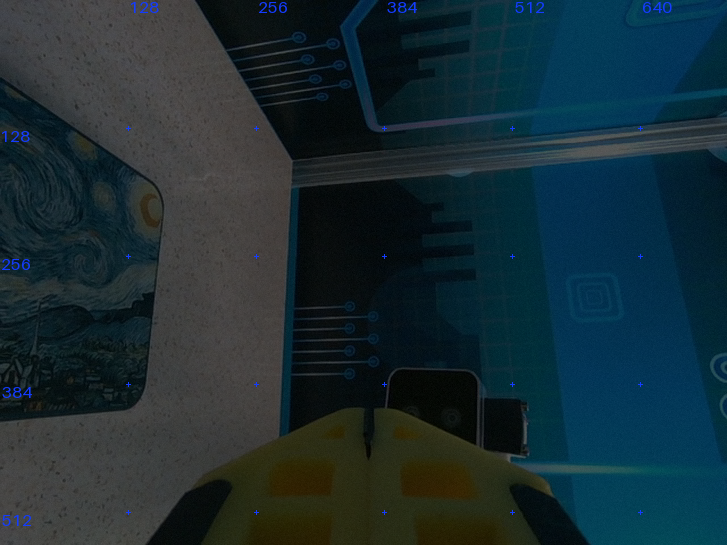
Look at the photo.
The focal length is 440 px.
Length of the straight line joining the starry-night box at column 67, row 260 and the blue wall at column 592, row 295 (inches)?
27.0 in
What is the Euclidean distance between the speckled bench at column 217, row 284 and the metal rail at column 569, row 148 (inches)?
23.9 in
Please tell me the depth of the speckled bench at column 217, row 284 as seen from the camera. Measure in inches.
19.0 in
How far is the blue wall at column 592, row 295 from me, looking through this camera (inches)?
26.7 in
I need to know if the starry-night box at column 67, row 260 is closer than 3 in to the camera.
no
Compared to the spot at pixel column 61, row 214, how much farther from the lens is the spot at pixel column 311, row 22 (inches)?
13.2 in
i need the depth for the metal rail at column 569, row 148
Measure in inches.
29.0 in
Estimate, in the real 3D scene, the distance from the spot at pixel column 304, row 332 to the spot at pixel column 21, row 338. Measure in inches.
22.8 in
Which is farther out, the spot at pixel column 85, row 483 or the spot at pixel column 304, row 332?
the spot at pixel column 304, row 332
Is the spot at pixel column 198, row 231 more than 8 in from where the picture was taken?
yes
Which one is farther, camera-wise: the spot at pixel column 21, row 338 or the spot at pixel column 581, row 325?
the spot at pixel column 581, row 325
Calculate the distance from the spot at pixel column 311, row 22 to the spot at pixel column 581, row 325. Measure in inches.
22.3 in
